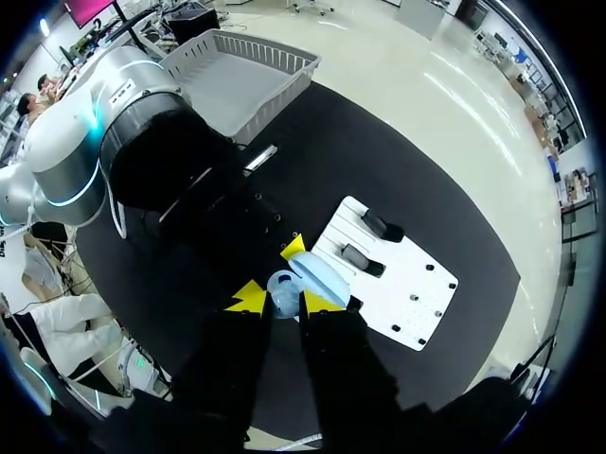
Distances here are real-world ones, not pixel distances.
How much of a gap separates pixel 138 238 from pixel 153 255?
0.168 feet

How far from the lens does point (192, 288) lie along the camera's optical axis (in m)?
0.284

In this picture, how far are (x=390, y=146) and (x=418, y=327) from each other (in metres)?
0.339

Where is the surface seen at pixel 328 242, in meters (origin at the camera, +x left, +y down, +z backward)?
(-0.053, 0.032, -0.291)

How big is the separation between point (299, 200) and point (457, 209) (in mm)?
328

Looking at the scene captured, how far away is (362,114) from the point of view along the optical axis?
1.103ft

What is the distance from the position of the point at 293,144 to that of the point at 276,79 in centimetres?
18.0

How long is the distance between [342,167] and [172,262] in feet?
1.066

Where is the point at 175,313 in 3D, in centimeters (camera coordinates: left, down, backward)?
(20.0, 16.0, -27.6)

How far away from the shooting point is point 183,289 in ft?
0.928

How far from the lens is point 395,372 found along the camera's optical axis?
255mm

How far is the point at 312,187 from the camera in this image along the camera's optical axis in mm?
310

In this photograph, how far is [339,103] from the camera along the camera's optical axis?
0.340 meters

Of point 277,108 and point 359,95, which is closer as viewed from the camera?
point 277,108

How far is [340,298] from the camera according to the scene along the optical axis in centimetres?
11.1

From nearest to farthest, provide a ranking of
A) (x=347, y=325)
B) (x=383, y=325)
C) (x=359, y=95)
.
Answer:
(x=347, y=325)
(x=383, y=325)
(x=359, y=95)

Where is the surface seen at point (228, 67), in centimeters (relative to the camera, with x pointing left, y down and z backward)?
(15.3, -37.3, -36.2)

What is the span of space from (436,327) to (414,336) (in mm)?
57

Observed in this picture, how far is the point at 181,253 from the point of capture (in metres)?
0.292

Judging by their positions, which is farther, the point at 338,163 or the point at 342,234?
the point at 338,163

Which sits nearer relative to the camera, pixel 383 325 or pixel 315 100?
pixel 383 325

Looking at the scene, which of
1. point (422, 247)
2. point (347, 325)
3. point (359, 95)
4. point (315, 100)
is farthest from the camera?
point (359, 95)

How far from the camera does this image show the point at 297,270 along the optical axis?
122mm
